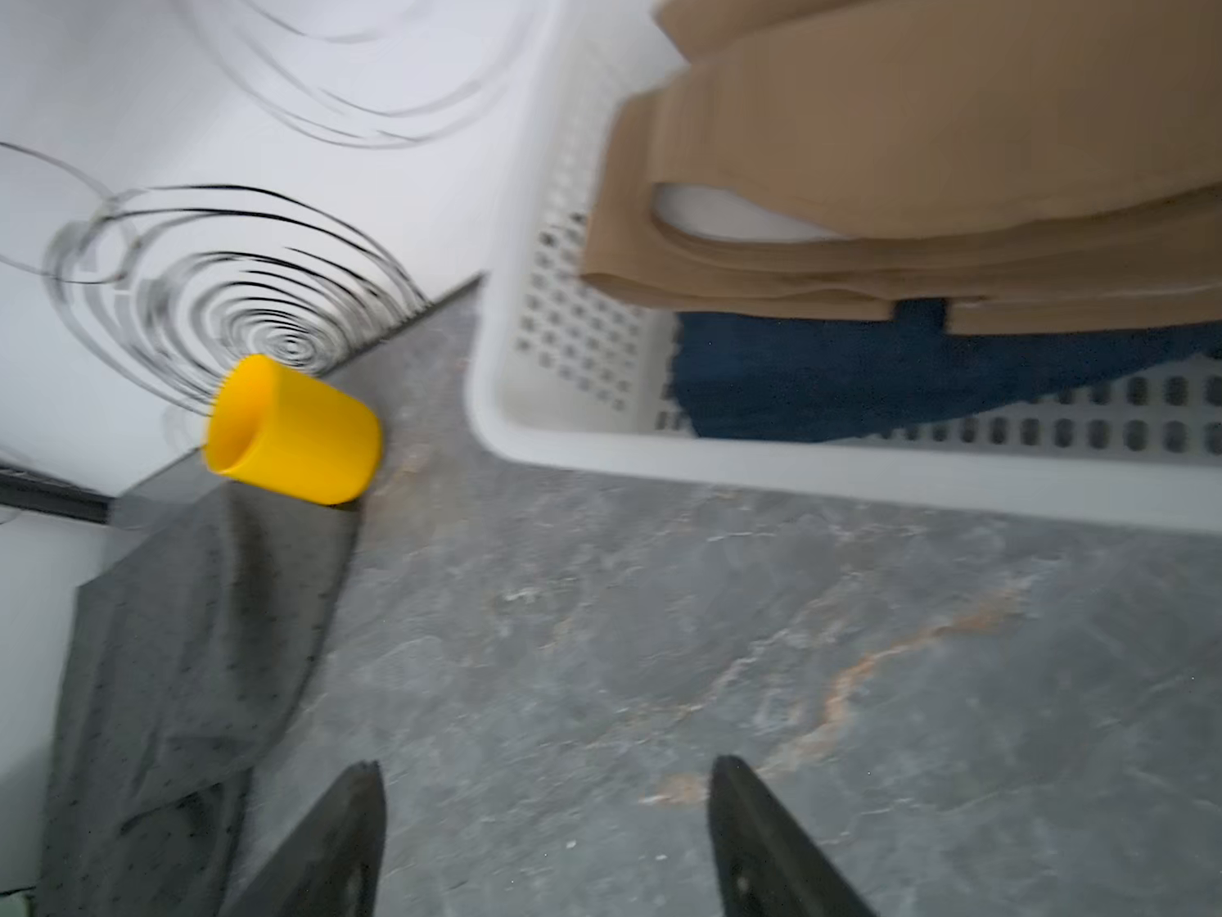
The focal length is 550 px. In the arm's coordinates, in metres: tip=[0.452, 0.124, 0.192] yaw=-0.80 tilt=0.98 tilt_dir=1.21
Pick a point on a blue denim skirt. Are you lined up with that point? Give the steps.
Blue denim skirt: at (836, 385)
Spot straight below the gripper: (771, 747)
Offset right in the picture ≈ 0.053 m
Offset up in the picture ≈ 0.118 m
Picture right, in the arm's axes = (cos(yaw), sin(yaw)) = (cos(-0.80), sin(-0.80)) = (0.697, -0.717)
Picture up, in the arm's axes = (-sin(yaw), cos(yaw)) = (0.717, 0.697)
Move = offset right · picture right + offset up · picture up = 0.053 · (0.697, -0.717) + 0.118 · (0.717, 0.697) = (0.122, 0.044) m
Goal = tip + move = (0.452, 0.124) + (0.122, 0.044) = (0.574, 0.168) m
Distance to move = √(0.122² + 0.044²) = 0.130 m
Lined up (within 0.02 m)? 0.130 ≥ 0.02, so no
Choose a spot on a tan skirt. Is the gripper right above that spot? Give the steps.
Tan skirt: at (967, 155)
Spot straight below the gripper: (771, 747)
Offset right in the picture ≈ 0.100 m
Offset up in the picture ≈ 0.156 m
Picture right, in the arm's axes = (cos(yaw), sin(yaw)) = (cos(-0.80), sin(-0.80)) = (0.697, -0.717)
Picture up, in the arm's axes = (-sin(yaw), cos(yaw)) = (0.717, 0.697)
Move = offset right · picture right + offset up · picture up = 0.100 · (0.697, -0.717) + 0.156 · (0.717, 0.697) = (0.182, 0.037) m
Goal = tip + move = (0.452, 0.124) + (0.182, 0.037) = (0.634, 0.161) m
Distance to move = √(0.182² + 0.037²) = 0.186 m
Lined up (within 0.02 m)? 0.186 ≥ 0.02, so no
